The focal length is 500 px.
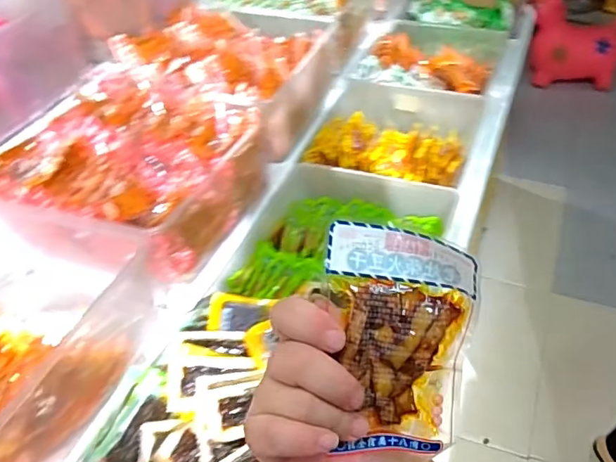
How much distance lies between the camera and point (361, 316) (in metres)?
0.245

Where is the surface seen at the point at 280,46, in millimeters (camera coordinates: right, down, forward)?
(-40, -333, 972)

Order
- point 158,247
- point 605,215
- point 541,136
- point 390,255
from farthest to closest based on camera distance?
point 541,136
point 605,215
point 158,247
point 390,255

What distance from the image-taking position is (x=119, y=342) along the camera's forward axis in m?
0.659

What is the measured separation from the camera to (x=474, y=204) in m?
0.950

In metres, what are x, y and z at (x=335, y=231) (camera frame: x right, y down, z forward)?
(0.015, 0.001, 0.248)

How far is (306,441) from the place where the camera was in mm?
231

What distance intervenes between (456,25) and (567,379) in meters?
1.053

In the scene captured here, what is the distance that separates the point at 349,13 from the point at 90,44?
485 mm

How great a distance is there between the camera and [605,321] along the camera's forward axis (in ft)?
4.599

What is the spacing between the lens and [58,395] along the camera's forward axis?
59.4 centimetres

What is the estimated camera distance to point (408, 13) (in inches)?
54.59

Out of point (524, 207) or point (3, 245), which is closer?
point (3, 245)

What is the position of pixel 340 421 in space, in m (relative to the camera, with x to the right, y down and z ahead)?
(0.017, 0.094, 0.244)

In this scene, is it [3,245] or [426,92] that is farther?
[426,92]

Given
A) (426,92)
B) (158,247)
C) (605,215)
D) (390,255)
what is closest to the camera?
(390,255)

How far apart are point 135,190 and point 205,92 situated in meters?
0.219

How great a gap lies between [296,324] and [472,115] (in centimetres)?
89.4

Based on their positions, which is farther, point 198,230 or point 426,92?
point 426,92

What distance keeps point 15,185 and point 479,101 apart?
2.611ft

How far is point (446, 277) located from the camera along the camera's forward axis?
0.239 m

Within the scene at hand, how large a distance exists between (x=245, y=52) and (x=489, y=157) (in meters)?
0.531

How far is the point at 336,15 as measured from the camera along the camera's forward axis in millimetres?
1041
